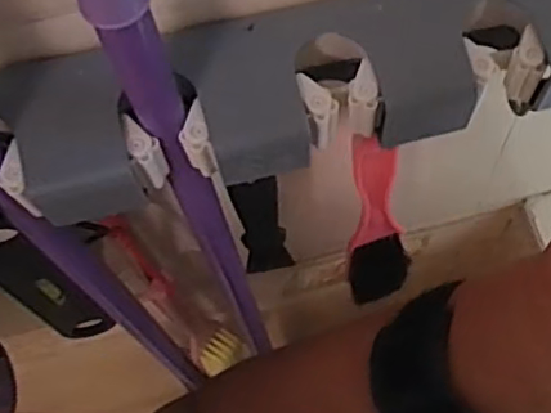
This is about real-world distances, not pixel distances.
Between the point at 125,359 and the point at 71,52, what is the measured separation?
42.6cm

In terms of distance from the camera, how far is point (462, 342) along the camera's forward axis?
9.51 inches

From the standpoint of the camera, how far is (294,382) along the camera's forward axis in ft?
0.95

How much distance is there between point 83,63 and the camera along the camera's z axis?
30.9cm

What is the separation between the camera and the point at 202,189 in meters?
0.36

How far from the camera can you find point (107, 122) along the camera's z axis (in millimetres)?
293

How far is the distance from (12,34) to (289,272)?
1.167 ft

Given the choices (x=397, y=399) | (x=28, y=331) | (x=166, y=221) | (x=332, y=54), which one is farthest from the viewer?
(x=28, y=331)

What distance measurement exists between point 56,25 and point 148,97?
0.168ft

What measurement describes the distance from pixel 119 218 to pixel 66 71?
103 mm

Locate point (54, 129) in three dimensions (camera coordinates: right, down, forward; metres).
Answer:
(-0.084, -0.029, 0.298)

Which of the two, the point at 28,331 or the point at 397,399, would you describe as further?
the point at 28,331

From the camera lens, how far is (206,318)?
0.63m

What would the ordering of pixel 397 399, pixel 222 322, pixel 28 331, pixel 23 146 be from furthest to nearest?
1. pixel 222 322
2. pixel 28 331
3. pixel 23 146
4. pixel 397 399

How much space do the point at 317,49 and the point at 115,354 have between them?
0.44 m

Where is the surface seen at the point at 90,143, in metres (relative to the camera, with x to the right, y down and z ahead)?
(-0.069, -0.023, 0.291)

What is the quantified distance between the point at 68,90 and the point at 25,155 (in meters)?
0.03

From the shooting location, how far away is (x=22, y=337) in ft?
1.89

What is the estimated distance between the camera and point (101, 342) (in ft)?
2.15

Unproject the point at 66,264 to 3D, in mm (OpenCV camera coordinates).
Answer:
(-109, 31, 401)

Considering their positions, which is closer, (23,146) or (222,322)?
(23,146)

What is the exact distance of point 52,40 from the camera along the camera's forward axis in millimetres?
303

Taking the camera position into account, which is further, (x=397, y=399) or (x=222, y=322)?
(x=222, y=322)
